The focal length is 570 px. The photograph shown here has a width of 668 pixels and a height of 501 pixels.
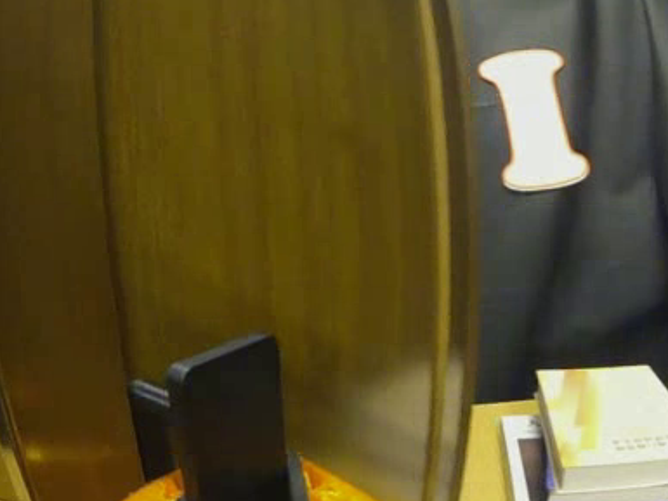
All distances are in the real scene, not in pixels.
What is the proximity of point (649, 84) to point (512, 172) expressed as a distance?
0.39 m

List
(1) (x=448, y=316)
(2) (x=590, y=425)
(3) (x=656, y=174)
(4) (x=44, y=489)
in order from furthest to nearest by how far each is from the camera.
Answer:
1. (3) (x=656, y=174)
2. (2) (x=590, y=425)
3. (1) (x=448, y=316)
4. (4) (x=44, y=489)

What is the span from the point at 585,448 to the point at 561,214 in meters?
0.65

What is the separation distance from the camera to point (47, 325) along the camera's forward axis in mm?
113

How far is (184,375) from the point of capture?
10.3cm

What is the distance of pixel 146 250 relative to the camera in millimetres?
139

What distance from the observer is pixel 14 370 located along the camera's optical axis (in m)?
0.11

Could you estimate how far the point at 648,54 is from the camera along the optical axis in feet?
3.21

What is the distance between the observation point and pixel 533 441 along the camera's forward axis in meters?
0.72

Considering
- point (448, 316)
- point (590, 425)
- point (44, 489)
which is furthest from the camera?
point (590, 425)

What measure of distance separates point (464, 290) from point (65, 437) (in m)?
0.26

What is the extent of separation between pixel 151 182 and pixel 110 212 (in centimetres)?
1.7

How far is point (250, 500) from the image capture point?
0.11 meters

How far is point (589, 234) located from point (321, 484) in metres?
1.09

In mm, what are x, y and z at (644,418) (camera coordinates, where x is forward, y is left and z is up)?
(564, -378, -226)

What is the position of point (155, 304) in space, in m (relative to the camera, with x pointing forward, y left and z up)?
(0.142, 0.047, -0.017)

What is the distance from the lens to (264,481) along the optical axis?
0.12 m

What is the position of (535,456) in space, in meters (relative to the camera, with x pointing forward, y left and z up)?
(0.670, -0.279, -0.313)

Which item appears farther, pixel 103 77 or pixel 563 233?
pixel 563 233

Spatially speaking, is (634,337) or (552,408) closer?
(552,408)

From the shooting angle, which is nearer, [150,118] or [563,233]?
[150,118]

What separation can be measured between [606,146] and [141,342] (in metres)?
1.13

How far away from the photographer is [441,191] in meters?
0.32
